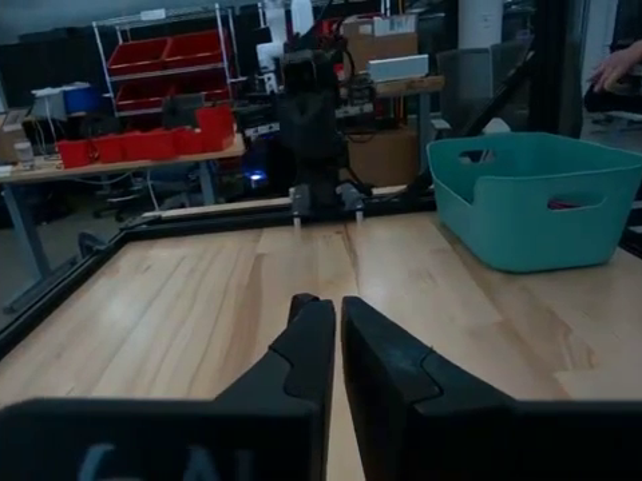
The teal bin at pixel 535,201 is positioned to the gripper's right.
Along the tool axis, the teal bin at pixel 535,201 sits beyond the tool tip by thirty-five centimetres.
